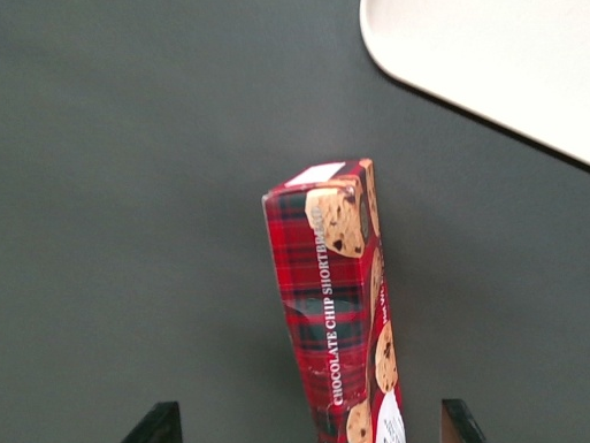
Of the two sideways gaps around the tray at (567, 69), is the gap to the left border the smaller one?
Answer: no
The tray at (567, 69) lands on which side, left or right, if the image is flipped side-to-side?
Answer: left
